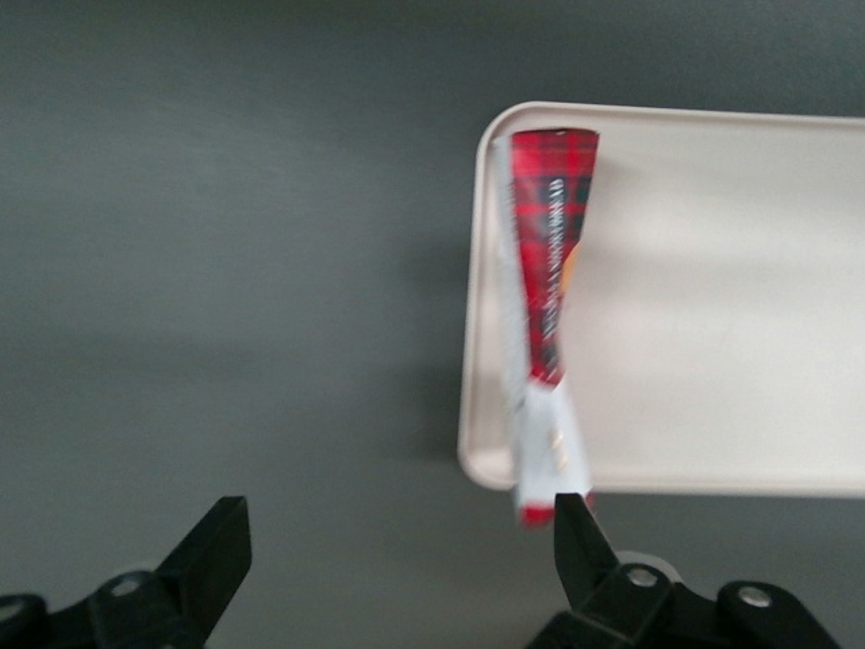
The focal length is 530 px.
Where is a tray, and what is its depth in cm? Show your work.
Position in the image: (712, 314)
Edge pixels: (661, 491), (669, 109)
Span in pixels = sqrt((669 - 661)**2 + (491 - 109)**2) = 382 px
Real span ~ 27.1 cm
Depth = focal length * real span / span in pixels = 530 * 27.1 / 382 = 37.6 cm
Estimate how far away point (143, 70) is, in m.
0.314
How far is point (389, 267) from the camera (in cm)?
35.0
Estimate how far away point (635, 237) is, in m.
0.348
